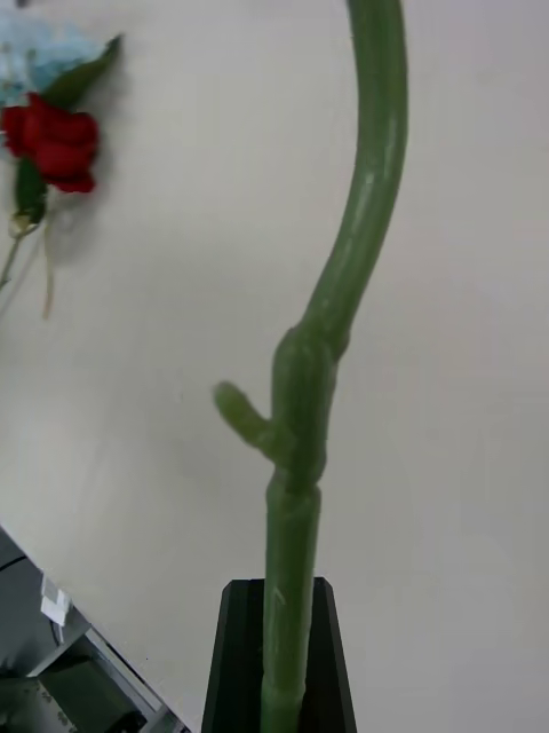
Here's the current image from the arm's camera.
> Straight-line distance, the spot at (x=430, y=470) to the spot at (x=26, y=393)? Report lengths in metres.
0.43
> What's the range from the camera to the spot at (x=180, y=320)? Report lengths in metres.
0.39
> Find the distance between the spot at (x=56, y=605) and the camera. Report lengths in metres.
1.48
